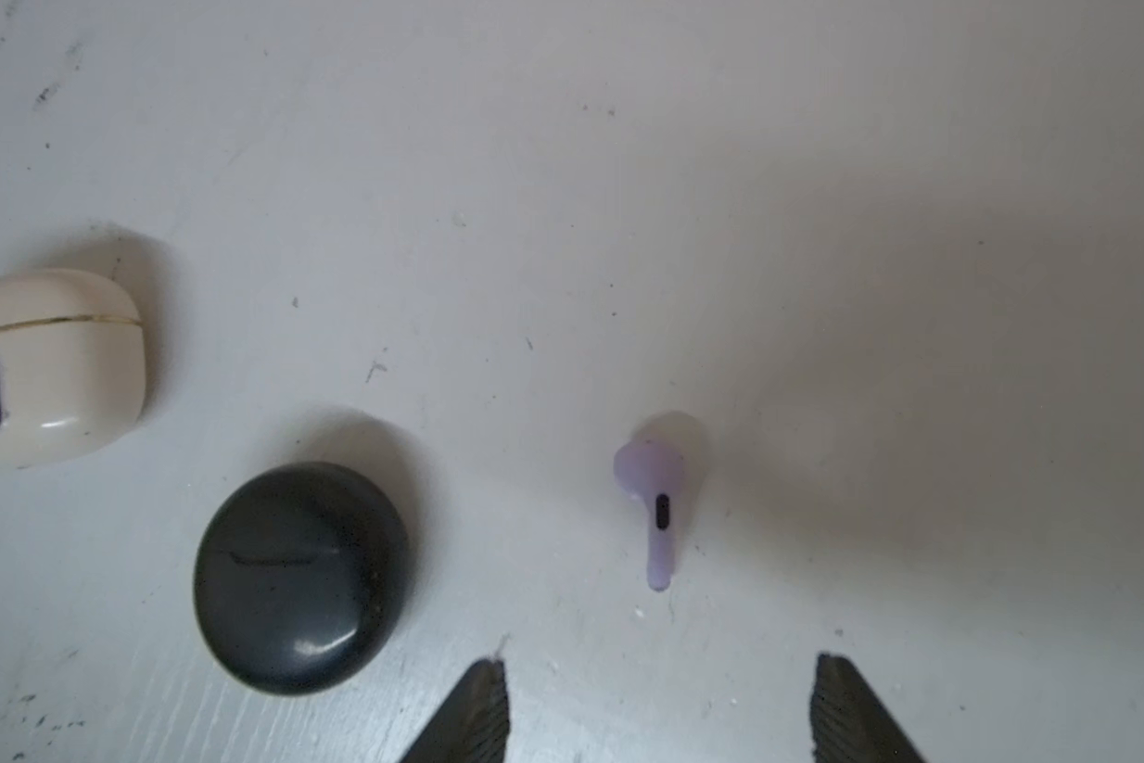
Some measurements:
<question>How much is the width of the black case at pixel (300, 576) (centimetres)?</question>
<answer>4.8 cm or so.</answer>
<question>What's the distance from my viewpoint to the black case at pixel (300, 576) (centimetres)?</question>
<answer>The camera is 14.0 cm from the black case at pixel (300, 576).</answer>
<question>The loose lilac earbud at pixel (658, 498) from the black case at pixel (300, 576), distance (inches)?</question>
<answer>Somewhere around 3.2 in.</answer>
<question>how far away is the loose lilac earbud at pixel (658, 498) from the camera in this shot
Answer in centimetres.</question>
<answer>The camera is 14.0 cm from the loose lilac earbud at pixel (658, 498).</answer>
